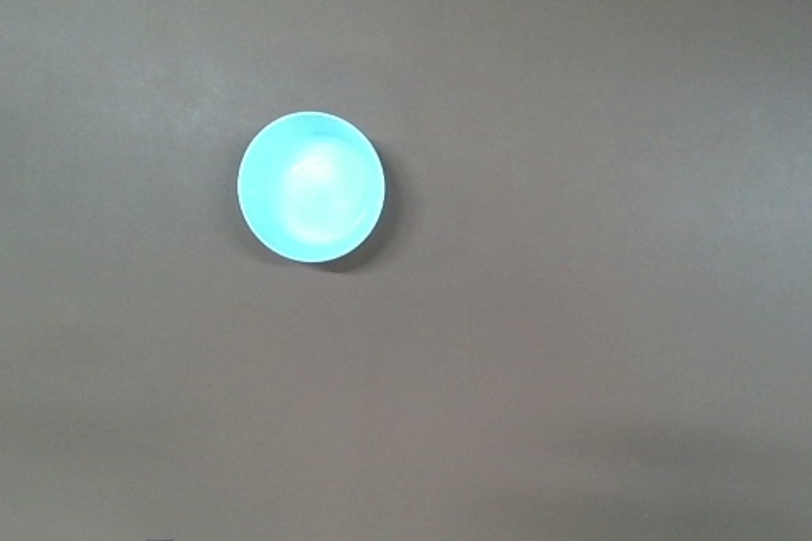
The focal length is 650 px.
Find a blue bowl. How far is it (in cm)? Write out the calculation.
Location: (313, 179)
Endpoints: (310, 112), (310, 261)
Span in pixels = 261 - 112 = 149 px
Real span: about 12.1 cm
Distance = focal length * real span / span in pixels = 650 * 12.1 / 149 = 52.8 cm
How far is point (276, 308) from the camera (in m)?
0.576
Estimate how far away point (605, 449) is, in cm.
57.9
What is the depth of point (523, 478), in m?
0.586
